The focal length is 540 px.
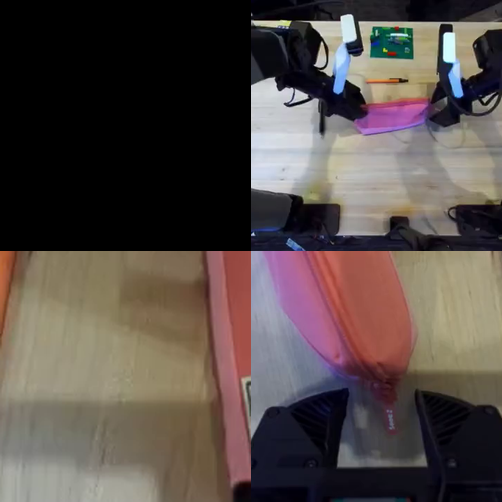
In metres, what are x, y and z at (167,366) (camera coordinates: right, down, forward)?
(0.021, -0.005, 0.264)

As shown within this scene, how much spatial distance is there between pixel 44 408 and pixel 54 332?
36mm

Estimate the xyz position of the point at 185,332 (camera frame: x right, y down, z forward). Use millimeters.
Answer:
(30, -21, 267)

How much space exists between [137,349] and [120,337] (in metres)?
0.010

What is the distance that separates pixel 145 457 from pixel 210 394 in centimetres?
4.4

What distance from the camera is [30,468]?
257 mm

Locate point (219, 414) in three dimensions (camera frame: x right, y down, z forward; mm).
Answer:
(46, 18, 259)

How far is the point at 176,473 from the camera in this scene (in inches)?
10.01

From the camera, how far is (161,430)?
25.8cm

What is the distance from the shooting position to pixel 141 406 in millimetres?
261

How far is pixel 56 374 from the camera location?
265 mm

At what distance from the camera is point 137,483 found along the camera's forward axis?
0.254m

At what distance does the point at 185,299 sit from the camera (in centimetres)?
27.0

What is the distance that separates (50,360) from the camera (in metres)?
0.266

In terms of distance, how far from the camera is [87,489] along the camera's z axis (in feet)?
0.834

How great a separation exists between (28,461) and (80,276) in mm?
92

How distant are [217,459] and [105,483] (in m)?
0.054
